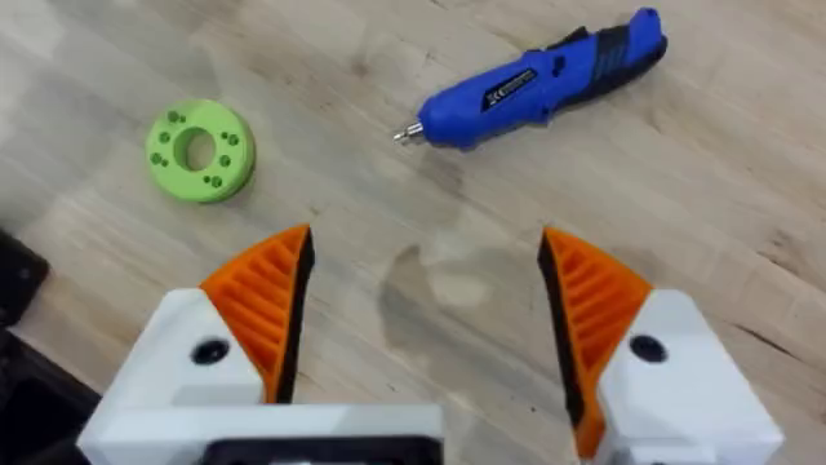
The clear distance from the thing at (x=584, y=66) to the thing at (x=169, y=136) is 0.124 m.
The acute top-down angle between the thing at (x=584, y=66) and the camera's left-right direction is 24°.
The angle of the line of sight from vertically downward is 4°.
